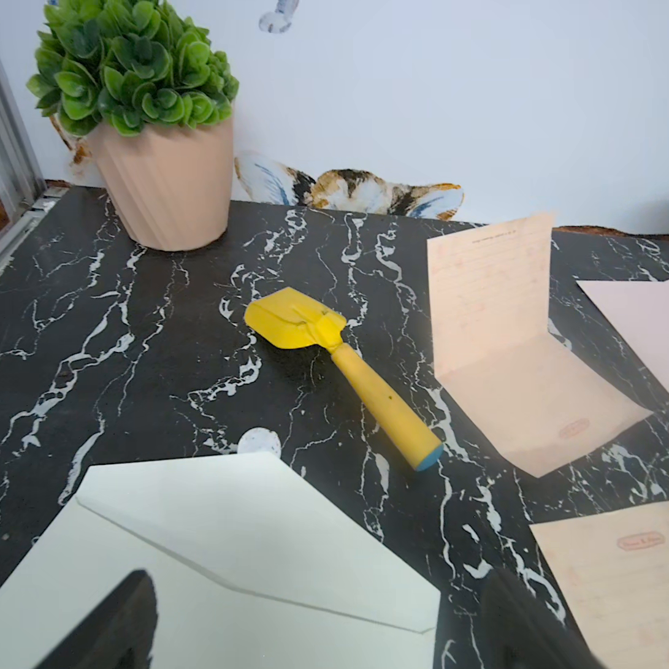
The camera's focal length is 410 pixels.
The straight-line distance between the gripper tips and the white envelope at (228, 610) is 5.8in.
